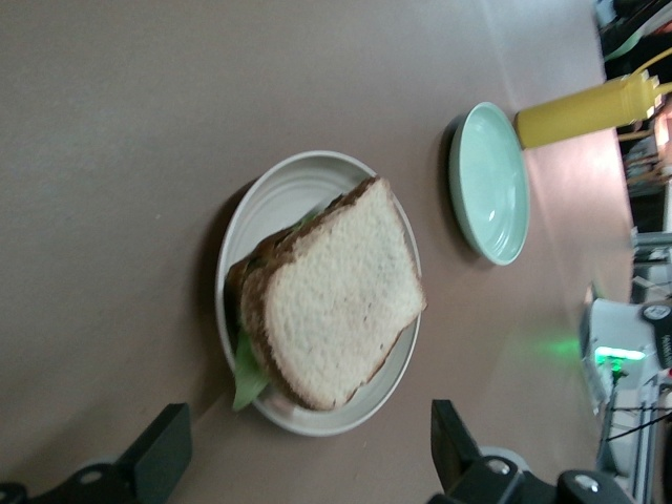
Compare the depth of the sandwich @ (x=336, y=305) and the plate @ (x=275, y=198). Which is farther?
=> the plate
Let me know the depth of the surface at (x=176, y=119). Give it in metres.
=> 0.247 metres
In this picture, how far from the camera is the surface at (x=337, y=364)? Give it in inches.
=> 9.4 inches
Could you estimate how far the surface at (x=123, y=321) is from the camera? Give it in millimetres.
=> 216 millimetres
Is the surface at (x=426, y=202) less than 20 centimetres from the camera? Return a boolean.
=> false
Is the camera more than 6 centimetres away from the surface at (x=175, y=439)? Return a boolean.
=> true
